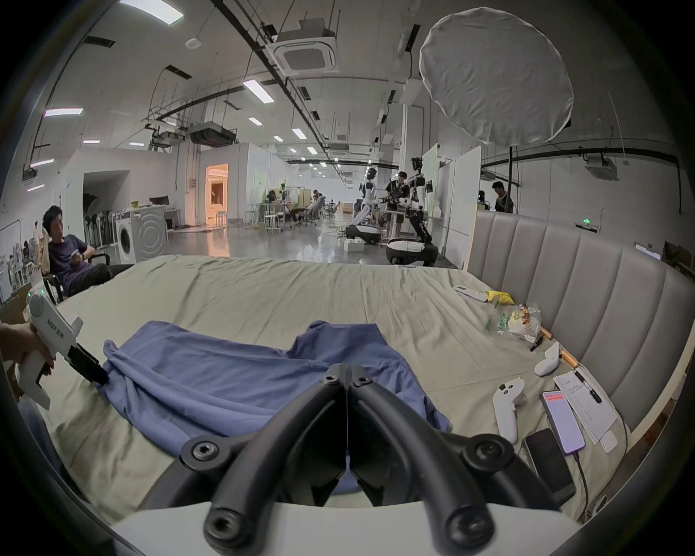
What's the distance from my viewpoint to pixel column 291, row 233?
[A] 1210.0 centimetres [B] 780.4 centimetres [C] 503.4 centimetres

C

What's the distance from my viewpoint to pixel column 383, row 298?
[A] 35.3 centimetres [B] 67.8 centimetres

B

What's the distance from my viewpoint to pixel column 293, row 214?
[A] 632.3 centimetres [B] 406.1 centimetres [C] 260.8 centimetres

A

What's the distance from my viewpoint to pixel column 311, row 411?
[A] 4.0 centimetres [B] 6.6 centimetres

B

